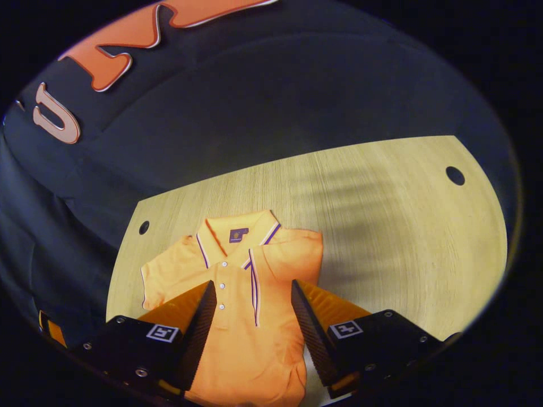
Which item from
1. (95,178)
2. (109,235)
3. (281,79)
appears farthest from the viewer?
(109,235)

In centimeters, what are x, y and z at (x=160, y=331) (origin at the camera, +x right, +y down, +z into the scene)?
(-5.0, 7.0, 5.3)

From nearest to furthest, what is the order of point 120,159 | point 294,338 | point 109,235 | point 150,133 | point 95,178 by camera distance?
point 294,338
point 150,133
point 120,159
point 95,178
point 109,235

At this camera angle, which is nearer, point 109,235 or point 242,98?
point 242,98

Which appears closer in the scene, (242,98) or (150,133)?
(242,98)

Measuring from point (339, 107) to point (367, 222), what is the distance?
0.229m

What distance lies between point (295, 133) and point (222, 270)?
328 millimetres

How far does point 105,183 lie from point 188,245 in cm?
51.5

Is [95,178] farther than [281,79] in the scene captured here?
Yes

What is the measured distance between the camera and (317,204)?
12.61 inches

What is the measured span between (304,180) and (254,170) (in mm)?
135

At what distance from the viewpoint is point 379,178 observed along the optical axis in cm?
30.1

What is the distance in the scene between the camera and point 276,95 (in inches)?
9.86

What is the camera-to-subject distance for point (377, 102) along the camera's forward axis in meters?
0.237

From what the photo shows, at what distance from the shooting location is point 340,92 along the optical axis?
235 mm

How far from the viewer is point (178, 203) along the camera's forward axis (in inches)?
18.72

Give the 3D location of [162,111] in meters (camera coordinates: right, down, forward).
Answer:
(-0.198, -0.202, 0.254)

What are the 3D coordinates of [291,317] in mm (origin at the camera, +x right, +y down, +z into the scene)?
(35, 185, 211)

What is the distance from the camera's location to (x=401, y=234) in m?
0.228

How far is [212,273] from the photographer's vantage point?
29.5 centimetres

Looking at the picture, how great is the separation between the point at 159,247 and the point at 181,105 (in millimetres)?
388

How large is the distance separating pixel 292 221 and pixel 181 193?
1.205 feet

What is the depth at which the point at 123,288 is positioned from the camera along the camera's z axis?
1.132ft
